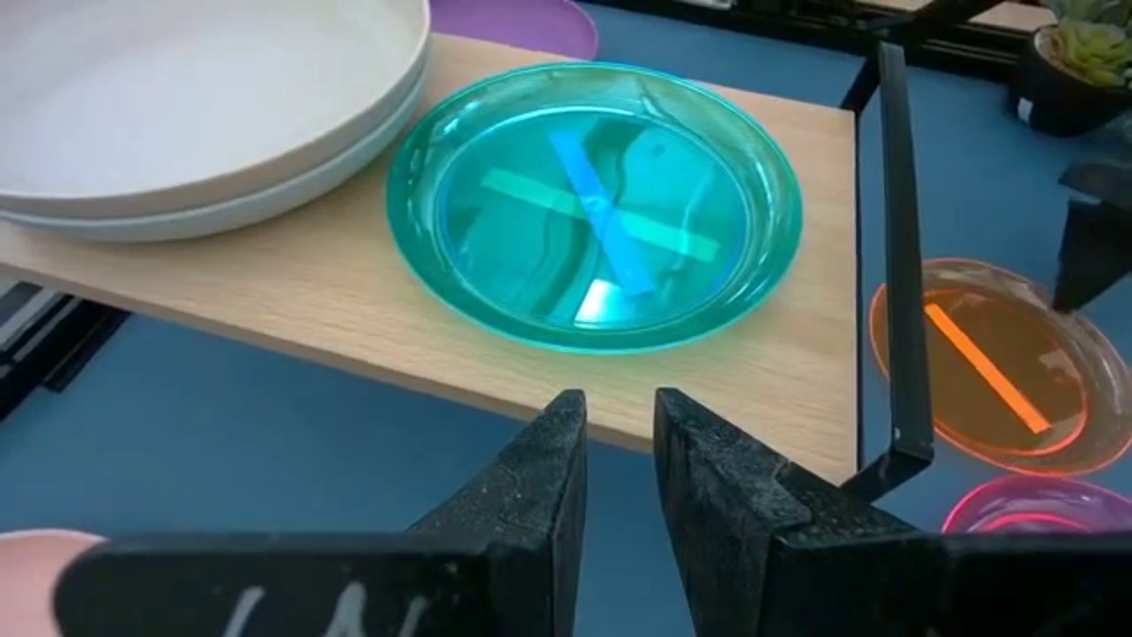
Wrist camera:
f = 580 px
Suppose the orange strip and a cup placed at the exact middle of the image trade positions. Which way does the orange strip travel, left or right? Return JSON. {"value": "left"}
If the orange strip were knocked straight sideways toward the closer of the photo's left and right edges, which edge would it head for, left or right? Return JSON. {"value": "right"}
